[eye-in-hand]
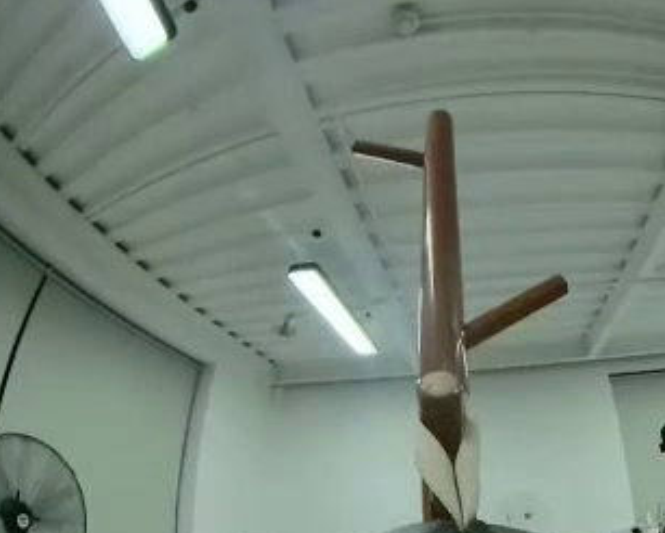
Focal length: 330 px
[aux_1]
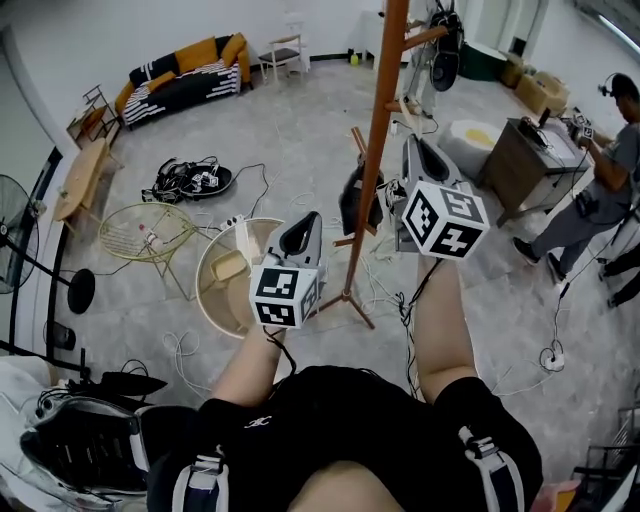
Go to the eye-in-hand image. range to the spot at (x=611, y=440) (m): 2.80
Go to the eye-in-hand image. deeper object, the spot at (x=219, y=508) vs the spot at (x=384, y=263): spot at (x=219, y=508)
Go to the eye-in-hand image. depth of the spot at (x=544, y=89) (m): 1.62
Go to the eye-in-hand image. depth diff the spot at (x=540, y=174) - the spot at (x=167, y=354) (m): -2.18
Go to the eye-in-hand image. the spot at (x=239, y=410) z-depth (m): 4.51
